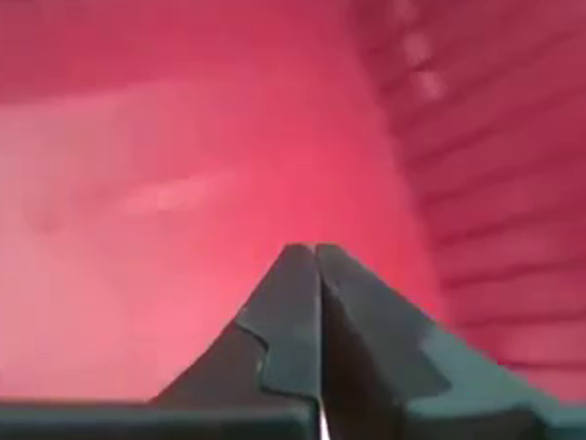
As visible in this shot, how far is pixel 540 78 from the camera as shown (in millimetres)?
400

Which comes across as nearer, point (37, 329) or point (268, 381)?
point (268, 381)

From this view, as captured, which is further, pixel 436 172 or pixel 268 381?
pixel 436 172

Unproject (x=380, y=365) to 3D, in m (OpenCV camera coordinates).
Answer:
(0.009, 0.015, 0.069)

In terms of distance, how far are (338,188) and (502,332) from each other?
0.16 metres

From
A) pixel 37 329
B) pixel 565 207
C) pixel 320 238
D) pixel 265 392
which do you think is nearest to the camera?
pixel 265 392

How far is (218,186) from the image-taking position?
43.4 cm

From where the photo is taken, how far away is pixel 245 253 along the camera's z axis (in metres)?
0.43

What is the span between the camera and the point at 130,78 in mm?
415

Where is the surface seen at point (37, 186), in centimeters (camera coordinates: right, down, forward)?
(-15.5, -2.1, 36.8)

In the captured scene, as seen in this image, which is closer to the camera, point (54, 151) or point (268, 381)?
point (268, 381)

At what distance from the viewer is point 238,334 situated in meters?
0.07

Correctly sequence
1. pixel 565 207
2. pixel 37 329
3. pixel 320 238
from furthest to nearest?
pixel 320 238
pixel 565 207
pixel 37 329

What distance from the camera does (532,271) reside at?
0.44 meters

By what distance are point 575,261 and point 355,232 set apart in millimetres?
151

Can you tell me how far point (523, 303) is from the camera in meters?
0.45

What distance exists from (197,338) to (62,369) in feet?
0.28

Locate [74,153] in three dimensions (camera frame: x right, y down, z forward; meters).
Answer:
(-0.138, -0.042, 0.384)

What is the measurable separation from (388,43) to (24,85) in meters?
0.28

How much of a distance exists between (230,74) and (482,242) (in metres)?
0.22

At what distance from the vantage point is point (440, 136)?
47.7 cm

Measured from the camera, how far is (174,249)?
406mm

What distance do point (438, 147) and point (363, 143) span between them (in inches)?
2.36
